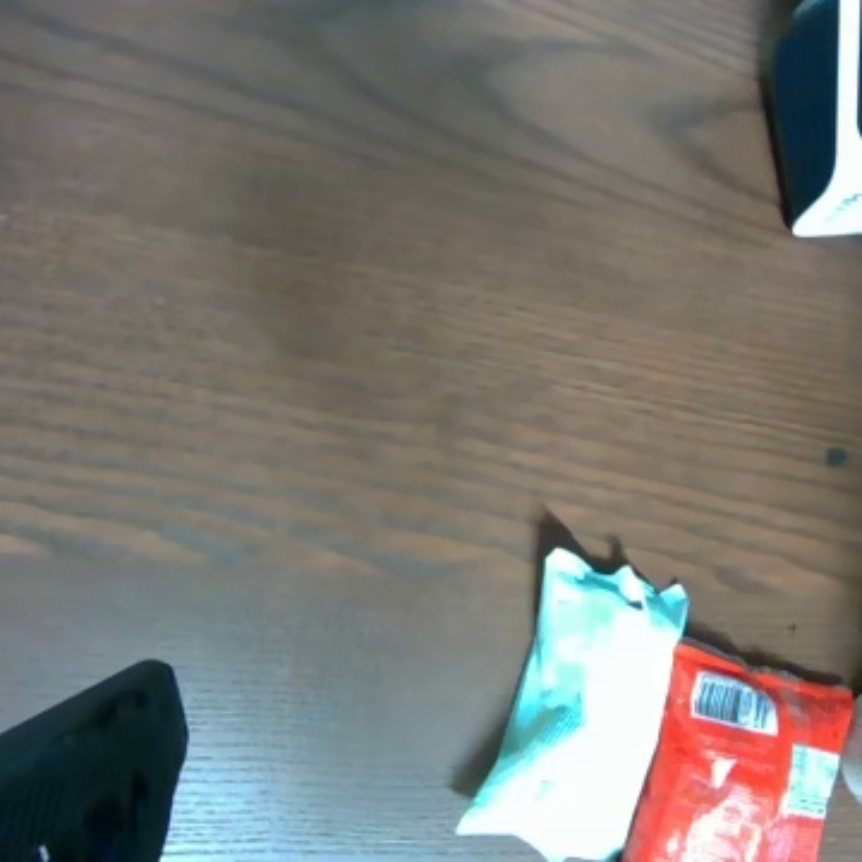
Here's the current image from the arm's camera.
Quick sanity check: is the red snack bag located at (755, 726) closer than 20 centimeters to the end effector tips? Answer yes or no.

no

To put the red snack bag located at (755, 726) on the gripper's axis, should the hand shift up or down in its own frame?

down

